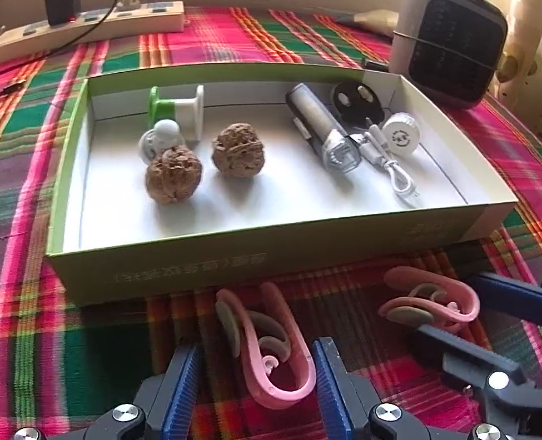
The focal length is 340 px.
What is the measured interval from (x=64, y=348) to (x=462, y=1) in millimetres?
391

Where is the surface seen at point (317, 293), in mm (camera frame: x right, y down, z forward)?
(21, 32, 147)

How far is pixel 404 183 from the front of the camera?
0.204 m

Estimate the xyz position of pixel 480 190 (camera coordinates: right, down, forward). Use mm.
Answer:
(138, -23, 196)

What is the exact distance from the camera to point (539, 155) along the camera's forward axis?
32.3 cm

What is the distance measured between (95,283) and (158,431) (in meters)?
0.066

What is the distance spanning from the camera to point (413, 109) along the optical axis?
0.248 metres

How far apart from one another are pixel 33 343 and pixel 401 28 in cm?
37.1

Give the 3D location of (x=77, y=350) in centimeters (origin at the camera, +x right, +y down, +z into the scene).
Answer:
(-7.6, 4.9, 11.2)

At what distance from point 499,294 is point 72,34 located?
17.96 inches

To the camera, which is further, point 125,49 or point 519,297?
point 125,49

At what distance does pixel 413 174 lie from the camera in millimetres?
219

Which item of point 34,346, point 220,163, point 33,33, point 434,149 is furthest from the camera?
point 33,33

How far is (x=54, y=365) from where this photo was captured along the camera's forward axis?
0.105 m

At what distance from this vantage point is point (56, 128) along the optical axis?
0.661ft

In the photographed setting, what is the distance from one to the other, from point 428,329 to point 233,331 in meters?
0.079

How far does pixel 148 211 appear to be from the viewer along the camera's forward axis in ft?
0.526

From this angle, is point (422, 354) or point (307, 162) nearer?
point (422, 354)

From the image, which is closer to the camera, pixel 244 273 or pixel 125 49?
pixel 244 273

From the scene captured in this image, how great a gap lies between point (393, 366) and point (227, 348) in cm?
7.1

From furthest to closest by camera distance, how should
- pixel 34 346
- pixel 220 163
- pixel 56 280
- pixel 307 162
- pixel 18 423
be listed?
pixel 307 162 > pixel 220 163 > pixel 56 280 > pixel 34 346 > pixel 18 423

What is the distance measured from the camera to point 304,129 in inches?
8.11

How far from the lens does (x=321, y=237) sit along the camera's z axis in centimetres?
13.3
